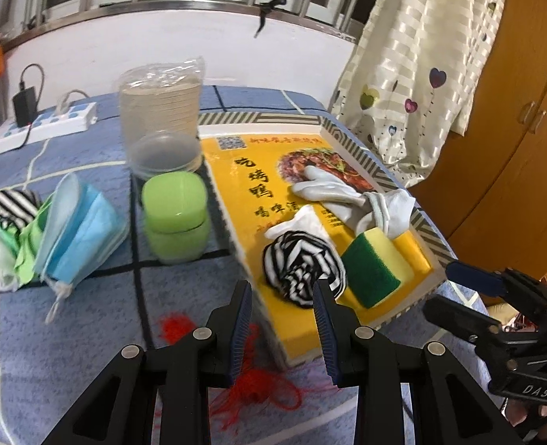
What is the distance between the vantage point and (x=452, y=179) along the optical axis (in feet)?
2.51

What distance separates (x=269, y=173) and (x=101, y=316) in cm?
23.9

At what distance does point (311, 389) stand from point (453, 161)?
38.46 inches

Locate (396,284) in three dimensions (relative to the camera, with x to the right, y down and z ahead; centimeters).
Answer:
(9.5, 4.8, 16.6)

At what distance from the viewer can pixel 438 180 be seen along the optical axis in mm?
825

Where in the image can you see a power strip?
(44, 130)

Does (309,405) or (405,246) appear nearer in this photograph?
(309,405)

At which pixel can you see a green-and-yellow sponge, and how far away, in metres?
(376, 268), 0.179 metres

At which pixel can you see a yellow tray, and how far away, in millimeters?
[435, 272], 243 millimeters

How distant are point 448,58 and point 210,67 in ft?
2.16

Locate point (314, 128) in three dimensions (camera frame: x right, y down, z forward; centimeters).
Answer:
(7.2, -16.6, 40.4)

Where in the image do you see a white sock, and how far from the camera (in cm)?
(344, 197), 24.9 cm

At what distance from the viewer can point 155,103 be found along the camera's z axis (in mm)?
190

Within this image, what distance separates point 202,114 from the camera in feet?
1.03

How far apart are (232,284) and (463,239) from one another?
974 mm

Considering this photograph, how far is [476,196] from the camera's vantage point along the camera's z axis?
0.68 meters

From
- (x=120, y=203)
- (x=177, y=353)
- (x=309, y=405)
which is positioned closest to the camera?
(x=177, y=353)

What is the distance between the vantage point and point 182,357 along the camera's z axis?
65mm

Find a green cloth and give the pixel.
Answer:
[25, 244]

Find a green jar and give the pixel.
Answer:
(174, 216)

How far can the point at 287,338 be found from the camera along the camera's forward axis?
168 millimetres

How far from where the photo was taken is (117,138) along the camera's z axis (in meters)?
0.29

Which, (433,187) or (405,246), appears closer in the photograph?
(405,246)
